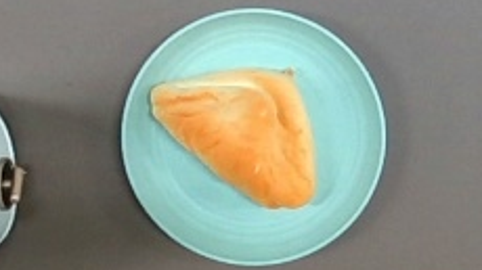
Width across the pale green plate, please. Roughly is fine. Tell me briefly. -> I'd estimate 0.20 m.
